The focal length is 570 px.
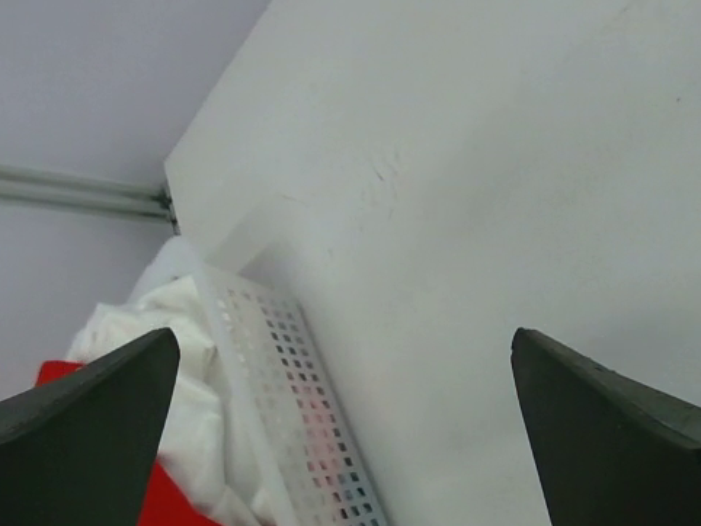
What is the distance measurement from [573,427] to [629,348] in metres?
0.185

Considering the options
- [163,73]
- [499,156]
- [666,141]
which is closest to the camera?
[666,141]

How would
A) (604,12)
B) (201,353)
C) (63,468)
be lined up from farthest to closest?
(201,353) → (604,12) → (63,468)

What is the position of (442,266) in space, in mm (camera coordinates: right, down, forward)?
(58, 2, 357)

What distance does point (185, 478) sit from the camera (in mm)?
309

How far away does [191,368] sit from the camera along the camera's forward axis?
0.372m

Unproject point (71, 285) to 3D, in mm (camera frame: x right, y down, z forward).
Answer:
(-284, 23, 576)

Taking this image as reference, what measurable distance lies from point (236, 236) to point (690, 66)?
1.268 ft

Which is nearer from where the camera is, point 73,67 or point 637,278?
point 637,278

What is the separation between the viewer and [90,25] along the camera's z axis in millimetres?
482

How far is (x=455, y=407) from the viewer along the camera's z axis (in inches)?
13.46

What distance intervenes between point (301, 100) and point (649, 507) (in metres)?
0.440

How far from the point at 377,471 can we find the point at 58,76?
43.8 cm

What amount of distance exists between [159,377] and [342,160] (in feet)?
1.046

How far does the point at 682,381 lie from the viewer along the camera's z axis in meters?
0.253

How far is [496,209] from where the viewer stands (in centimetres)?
33.1

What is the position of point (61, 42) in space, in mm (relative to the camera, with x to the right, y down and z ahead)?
(-246, -188, 485)

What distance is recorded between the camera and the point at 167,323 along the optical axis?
37.8 cm

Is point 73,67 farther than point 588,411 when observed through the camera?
Yes

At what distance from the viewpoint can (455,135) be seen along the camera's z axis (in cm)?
35.7

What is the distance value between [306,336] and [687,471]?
368 mm

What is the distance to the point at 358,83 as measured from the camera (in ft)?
1.405

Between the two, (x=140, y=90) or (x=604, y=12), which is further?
(x=140, y=90)
